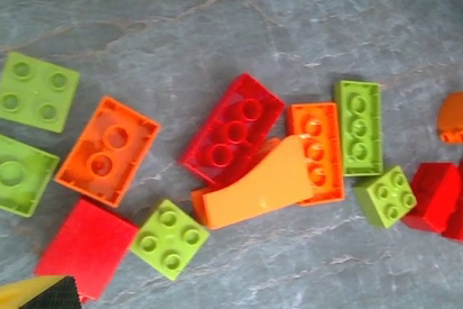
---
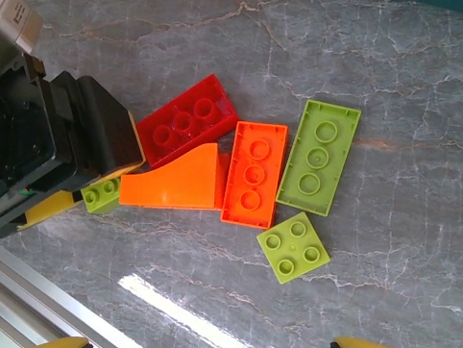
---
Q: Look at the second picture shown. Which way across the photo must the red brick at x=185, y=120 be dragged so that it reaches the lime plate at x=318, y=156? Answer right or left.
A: Right
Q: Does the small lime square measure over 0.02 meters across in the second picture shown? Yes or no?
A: Yes
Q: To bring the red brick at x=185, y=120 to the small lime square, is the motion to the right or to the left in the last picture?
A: Right
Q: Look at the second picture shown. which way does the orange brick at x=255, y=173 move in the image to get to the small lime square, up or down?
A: Down
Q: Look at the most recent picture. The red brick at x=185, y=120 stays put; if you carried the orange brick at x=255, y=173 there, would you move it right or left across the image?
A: Left
